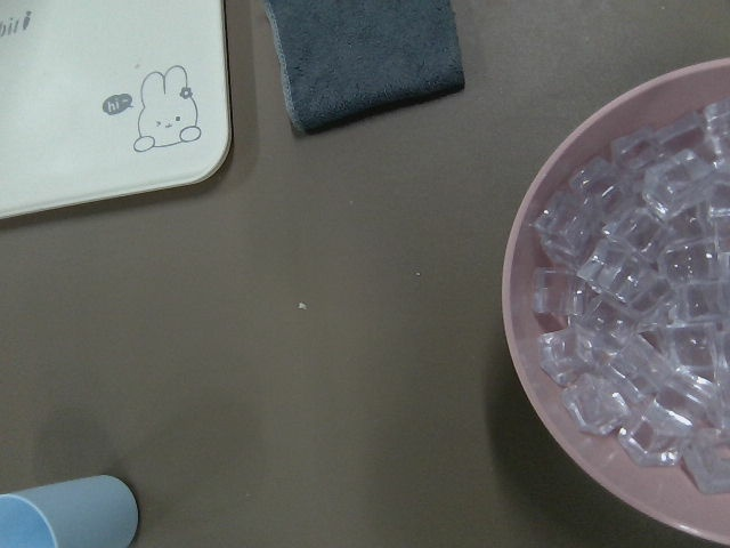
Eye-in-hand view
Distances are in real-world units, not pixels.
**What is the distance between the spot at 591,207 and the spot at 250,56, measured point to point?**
approximately 27.2 cm

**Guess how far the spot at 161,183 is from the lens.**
approximately 40.1 cm

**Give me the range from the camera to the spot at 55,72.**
approximately 44.5 cm

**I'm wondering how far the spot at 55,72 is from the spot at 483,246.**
approximately 38.6 cm

